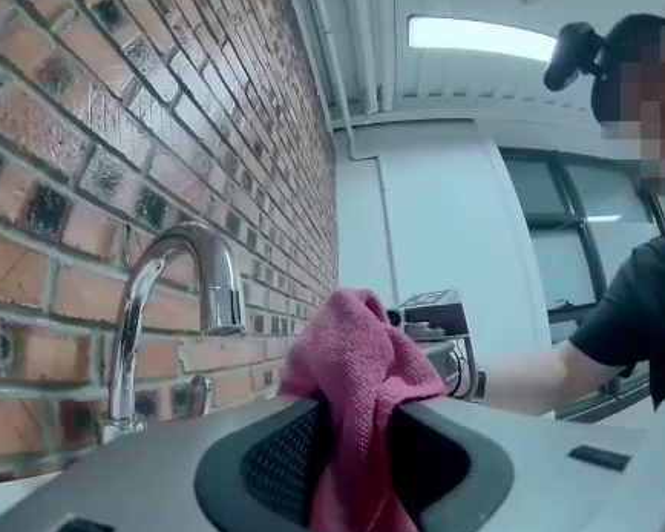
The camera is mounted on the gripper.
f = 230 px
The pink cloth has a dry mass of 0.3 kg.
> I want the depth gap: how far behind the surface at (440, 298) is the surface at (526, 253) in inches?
The distance from the camera to the surface at (526, 253) exceeds that to the surface at (440, 298) by 44.6 in.
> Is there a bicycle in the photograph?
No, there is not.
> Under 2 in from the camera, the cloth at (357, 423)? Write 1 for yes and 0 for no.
0
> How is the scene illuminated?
The scene is illuminated by a bright light fixture on the ceiling.
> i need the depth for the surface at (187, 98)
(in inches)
The z-distance from the camera to the surface at (187, 98) is 12.0 in.
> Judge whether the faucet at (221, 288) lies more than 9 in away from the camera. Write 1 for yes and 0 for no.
0
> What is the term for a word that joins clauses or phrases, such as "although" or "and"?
Such a word is called a conjunction.
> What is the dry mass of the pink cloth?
The dry mass of the pink cloth is 0.3 kg.
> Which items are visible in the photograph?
The photograph shows a pink cloth, a chrome faucet, a brick wall, a ceiling light, a window and part of a person.
